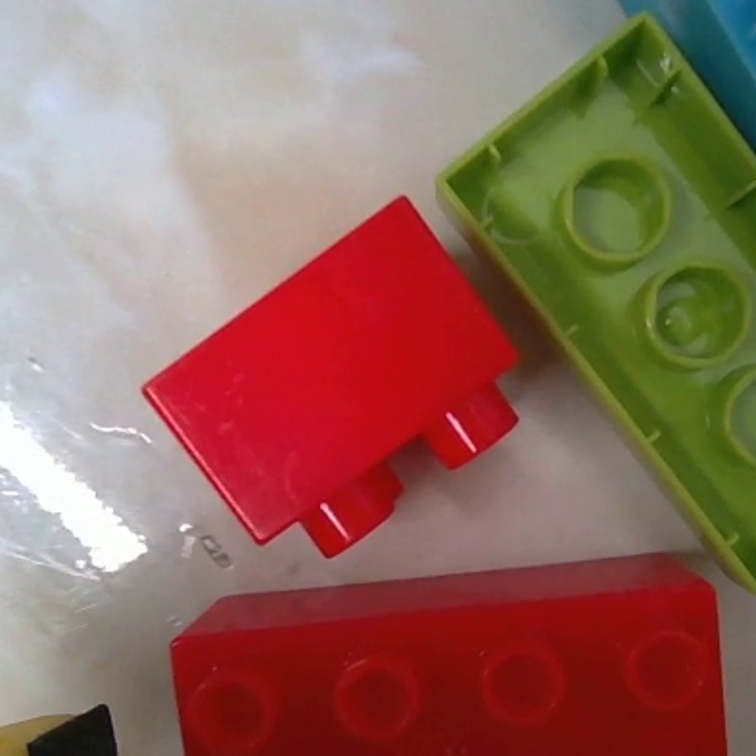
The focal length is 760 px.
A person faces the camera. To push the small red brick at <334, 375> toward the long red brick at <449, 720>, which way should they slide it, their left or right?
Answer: left
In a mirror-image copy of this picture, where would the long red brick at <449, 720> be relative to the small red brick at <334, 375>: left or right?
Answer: left
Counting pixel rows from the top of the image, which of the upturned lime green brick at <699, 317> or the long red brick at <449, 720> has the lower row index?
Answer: the upturned lime green brick
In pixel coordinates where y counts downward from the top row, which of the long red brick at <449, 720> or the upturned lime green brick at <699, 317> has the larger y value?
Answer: the long red brick
